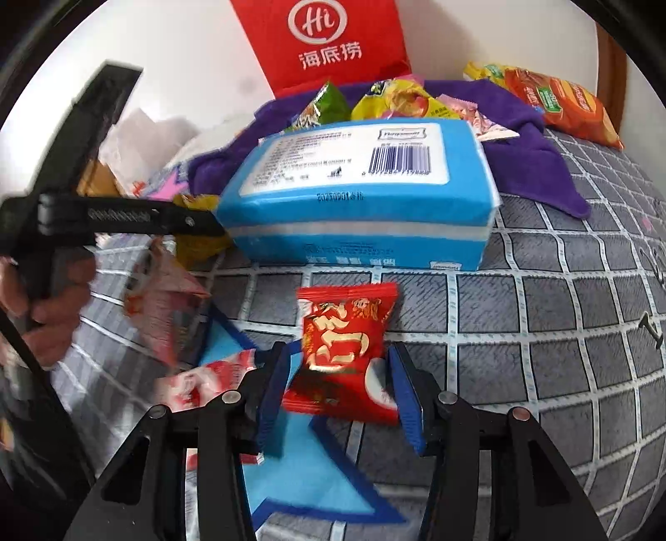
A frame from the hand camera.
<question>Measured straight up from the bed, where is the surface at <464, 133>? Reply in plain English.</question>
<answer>Relative to the bed, the height of the surface at <464, 133> is 6.3 cm.</answer>
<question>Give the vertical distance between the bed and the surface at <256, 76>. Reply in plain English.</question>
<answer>Relative to the bed, the height of the surface at <256, 76> is 9.8 cm.</answer>
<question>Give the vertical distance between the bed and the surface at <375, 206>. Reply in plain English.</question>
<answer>The surface at <375, 206> is 4.9 cm above the bed.</answer>
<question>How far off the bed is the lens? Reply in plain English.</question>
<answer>The lens's height over the bed is 12.3 cm.</answer>
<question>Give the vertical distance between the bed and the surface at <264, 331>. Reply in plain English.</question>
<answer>The surface at <264, 331> is 0.0 cm above the bed.</answer>
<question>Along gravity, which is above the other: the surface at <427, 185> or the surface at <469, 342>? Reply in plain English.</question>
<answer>Of the surface at <427, 185> and the surface at <469, 342>, the surface at <427, 185> is higher.</answer>
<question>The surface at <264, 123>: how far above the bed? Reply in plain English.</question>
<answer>Measured up from the bed, the surface at <264, 123> is at 3.9 cm.</answer>
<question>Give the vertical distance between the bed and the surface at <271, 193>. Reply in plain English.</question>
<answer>Relative to the bed, the height of the surface at <271, 193> is 5.6 cm.</answer>
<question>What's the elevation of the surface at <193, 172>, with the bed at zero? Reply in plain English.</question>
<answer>The surface at <193, 172> is 4.2 cm above the bed.</answer>
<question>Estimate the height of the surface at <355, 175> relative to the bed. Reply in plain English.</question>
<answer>Relative to the bed, the height of the surface at <355, 175> is 5.8 cm.</answer>
